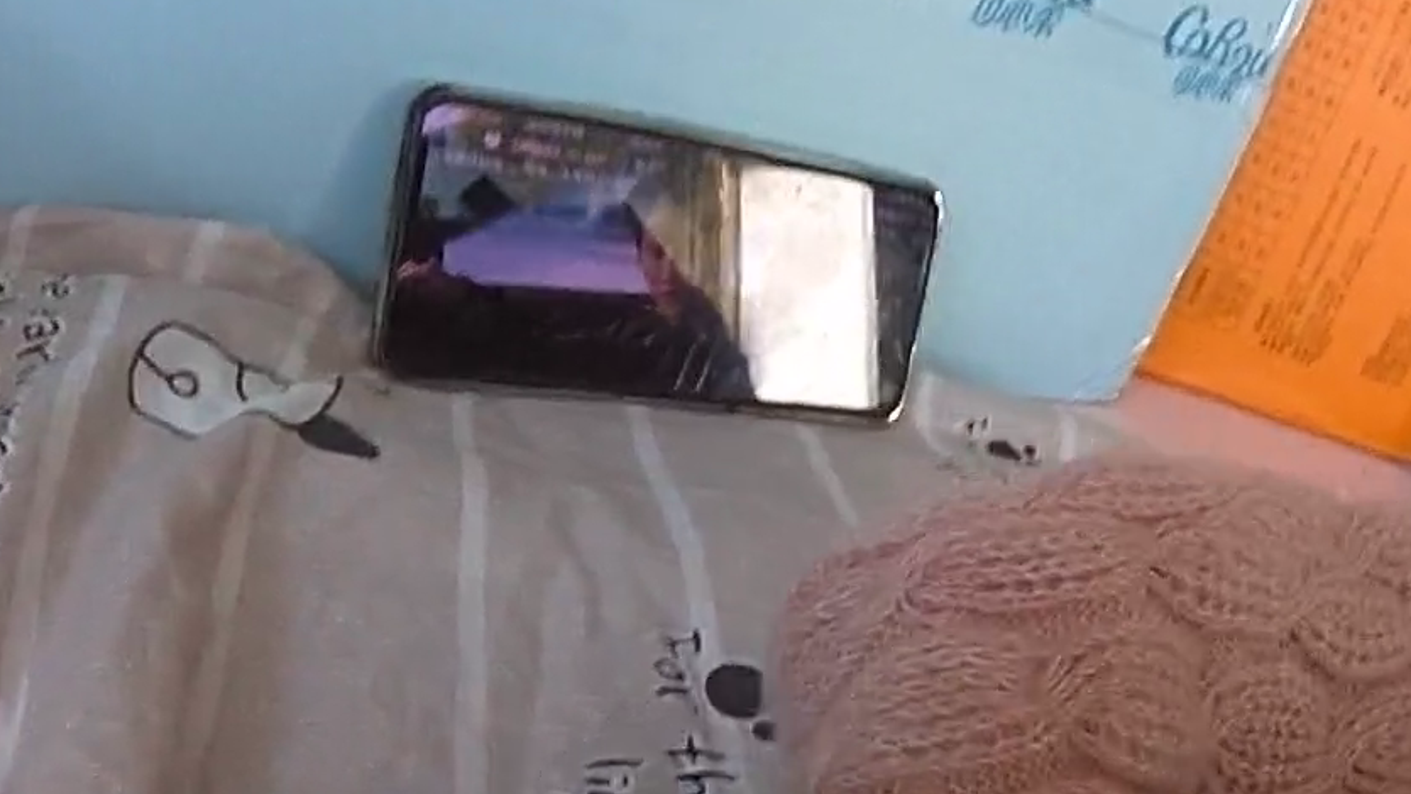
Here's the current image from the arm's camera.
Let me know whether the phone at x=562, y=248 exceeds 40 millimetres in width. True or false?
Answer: true
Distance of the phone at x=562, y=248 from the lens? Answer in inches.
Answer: about 12.3 inches
